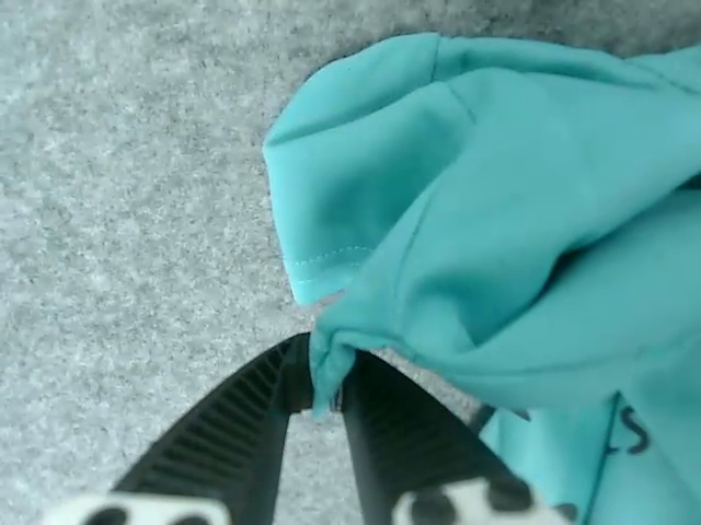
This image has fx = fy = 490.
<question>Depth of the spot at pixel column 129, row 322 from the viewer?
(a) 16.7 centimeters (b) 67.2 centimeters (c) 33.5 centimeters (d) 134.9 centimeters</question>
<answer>a</answer>
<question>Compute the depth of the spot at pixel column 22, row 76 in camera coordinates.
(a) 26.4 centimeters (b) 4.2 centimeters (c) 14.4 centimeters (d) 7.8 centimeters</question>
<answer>c</answer>
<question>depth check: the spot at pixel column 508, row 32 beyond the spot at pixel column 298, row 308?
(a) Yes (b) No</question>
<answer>b</answer>
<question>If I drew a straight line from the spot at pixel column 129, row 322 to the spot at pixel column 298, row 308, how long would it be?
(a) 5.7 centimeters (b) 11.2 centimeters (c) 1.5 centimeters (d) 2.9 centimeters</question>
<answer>a</answer>
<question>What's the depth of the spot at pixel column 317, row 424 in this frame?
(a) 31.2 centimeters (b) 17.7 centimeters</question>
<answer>b</answer>
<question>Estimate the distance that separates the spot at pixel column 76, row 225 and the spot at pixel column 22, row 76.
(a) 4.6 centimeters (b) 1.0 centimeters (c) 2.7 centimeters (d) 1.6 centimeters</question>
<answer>a</answer>
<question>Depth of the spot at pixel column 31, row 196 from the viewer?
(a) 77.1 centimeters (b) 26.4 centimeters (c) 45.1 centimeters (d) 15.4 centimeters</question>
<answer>d</answer>
